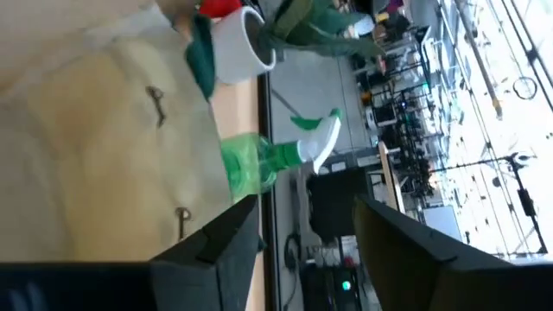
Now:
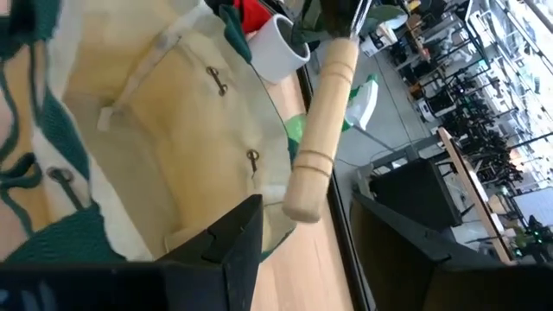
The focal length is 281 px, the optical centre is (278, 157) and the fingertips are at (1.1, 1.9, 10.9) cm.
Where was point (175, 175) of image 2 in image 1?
[77, 211]
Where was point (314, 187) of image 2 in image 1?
out of view
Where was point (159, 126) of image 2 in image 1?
[67, 139]
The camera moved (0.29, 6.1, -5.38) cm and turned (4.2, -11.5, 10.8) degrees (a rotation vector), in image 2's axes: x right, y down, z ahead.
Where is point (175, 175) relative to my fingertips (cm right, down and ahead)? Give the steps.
Same point in image 1: (77, 211)
Lens distortion: small
Corrected for the turn = (77, 211) rotated by (-4.2, 11.5, -10.8) degrees = (163, 254)
Shift in y = 254 - 175 = 79 px
Pixels from centre = 254 - 157 = 97 px
Depth = (focal length · move down - pixels from centre · move ahead) / shift = (281 · 6.1 - 97 · (-5.38)) / 79 = (1714.1 - (-521.86)) / 79 = 2235.96 / 79 = 28.3 cm
Right of the camera = (x - centre x) · depth / focal length = (175 - 278) · 28.3 / 281 = -10.4 cm
Down from the camera = (y - centre y) · depth / focal length = (175 - 157) · 28.3 / 281 = 1.8 cm
From the fingertips = (right, down, depth) - fingertips = (-10.4, 1.8, 28.3) - (1.1, 1.9, 10.9) = (-11.5, -0.1, 17.4) cm
If I closed now, would that point be between the fingertips? no
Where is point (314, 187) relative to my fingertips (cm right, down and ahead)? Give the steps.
Same point in image 1: out of view, so can't triangulate
Depth ≈ 11.1 cm
Right of the camera = (x - centre x) · depth / focal length = (314 - 278) · 11.1 / 281 = 1.4 cm
Down from the camera = (y - centre y) · depth / focal length = (187 - 157) · 11.1 / 281 = 1.2 cm
From the fingertips = (right, down, depth) - fingertips = (1.4, 1.2, 11.1) - (1.1, 1.9, 10.9) = (0.3, -0.7, 0.2) cm
If I closed now, would that point be between the fingertips? yes
